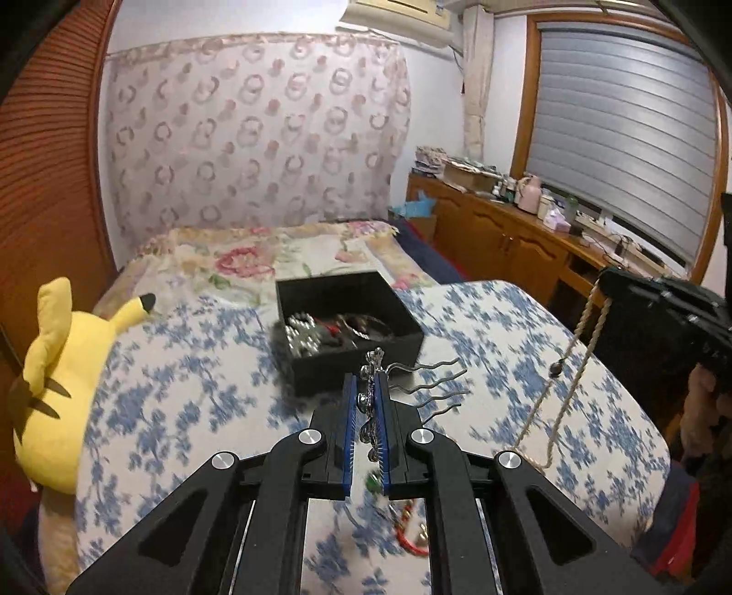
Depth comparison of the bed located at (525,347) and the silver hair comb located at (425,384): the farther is the bed.
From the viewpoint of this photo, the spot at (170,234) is 1.08 meters away.
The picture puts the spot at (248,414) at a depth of 0.23 meters.
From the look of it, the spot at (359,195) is 2.12 meters from the camera.
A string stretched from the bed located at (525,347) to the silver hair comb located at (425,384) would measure 0.18 meters.
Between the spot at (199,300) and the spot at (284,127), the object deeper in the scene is the spot at (284,127).
